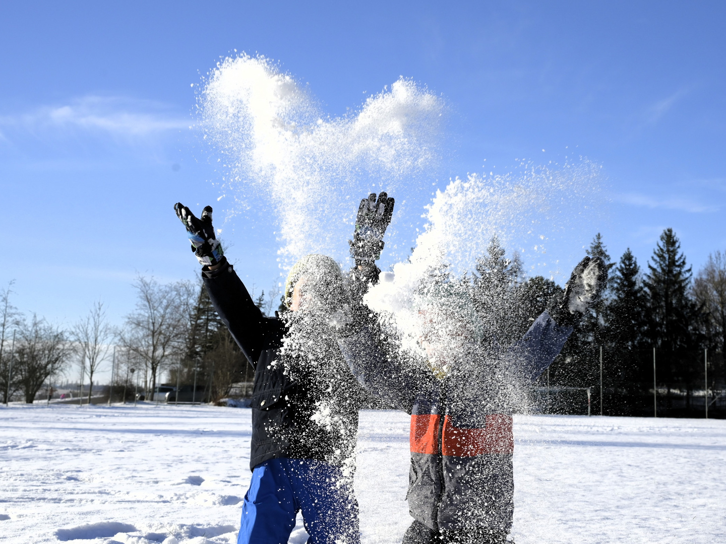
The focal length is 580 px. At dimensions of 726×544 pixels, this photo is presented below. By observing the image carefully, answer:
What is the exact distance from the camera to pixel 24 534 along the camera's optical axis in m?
3.72

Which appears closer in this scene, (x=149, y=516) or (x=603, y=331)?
(x=149, y=516)

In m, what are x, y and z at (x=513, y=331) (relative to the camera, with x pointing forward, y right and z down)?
(4.31, 1.12, 0.44)

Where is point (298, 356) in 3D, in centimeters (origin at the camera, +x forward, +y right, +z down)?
(242, -27, 35)

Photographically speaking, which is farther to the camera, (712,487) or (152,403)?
(152,403)

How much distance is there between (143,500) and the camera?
503 centimetres

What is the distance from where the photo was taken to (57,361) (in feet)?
96.8

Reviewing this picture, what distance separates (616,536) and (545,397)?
22389 millimetres

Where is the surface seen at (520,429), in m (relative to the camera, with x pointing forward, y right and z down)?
(9.60, 2.61, 2.62)

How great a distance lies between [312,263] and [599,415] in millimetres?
27723

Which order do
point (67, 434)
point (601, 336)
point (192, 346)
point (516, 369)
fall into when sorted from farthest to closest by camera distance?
1. point (192, 346)
2. point (601, 336)
3. point (67, 434)
4. point (516, 369)

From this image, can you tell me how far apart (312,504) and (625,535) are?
302 centimetres

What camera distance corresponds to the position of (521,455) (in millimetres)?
9685

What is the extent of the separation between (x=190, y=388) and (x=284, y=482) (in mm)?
33975

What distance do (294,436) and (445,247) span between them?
1.30 meters

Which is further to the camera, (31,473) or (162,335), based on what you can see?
(162,335)

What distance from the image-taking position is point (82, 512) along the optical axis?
442 centimetres

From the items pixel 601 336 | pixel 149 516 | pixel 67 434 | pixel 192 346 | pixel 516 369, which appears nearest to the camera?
pixel 516 369

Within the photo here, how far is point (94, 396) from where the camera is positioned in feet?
118

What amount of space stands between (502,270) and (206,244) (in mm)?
2232

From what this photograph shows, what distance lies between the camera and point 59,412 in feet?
68.5

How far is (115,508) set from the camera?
15.2ft

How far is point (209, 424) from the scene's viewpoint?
16162 millimetres
